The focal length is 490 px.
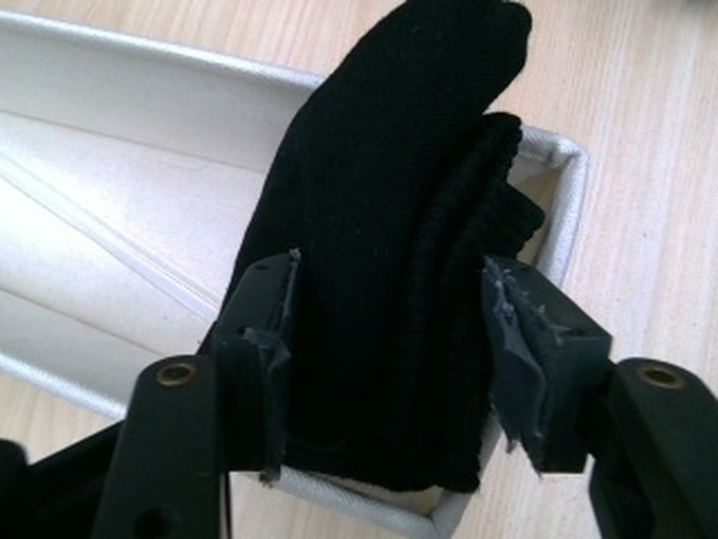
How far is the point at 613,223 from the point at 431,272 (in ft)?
0.516

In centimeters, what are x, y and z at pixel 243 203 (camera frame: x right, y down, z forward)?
(-5.7, -3.3, 23.9)

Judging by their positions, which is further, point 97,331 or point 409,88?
point 97,331

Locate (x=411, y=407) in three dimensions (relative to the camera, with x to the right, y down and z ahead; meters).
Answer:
(0.010, 0.026, 0.092)

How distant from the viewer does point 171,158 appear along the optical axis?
0.250m

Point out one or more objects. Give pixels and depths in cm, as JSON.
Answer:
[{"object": "folded black cloth", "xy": [398, 203], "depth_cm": 9.2}, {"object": "long white box", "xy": [75, 77], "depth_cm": 19.3}]

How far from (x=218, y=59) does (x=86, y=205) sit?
0.520 feet

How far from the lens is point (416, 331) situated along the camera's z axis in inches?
3.63

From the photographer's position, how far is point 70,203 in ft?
0.842

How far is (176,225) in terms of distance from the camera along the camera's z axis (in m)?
0.243

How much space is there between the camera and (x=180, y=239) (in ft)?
0.793

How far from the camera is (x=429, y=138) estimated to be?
0.091 metres

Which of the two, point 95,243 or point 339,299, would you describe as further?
point 95,243

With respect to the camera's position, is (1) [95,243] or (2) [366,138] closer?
(2) [366,138]

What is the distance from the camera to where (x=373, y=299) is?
0.092 m

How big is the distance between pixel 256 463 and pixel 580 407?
0.051 metres

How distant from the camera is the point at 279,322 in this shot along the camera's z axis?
0.259 feet

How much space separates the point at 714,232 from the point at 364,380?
192 millimetres
